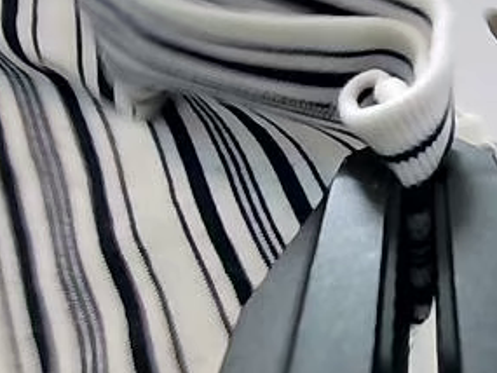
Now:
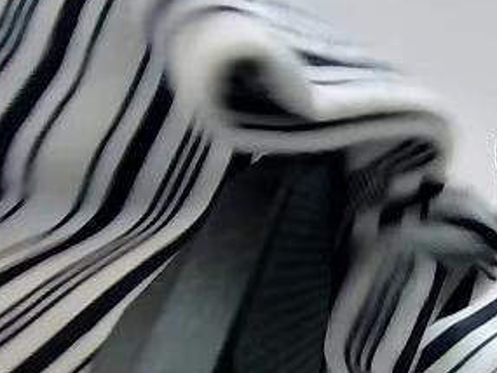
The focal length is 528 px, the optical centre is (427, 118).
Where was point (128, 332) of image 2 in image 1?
on the gripper
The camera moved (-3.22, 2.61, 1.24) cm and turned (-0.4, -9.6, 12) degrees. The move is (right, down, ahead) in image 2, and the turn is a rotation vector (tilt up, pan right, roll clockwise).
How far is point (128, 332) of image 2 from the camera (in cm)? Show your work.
Same point in image 1: it moves with the camera, so can't triangulate
Estimated depth ~ 5.8 cm
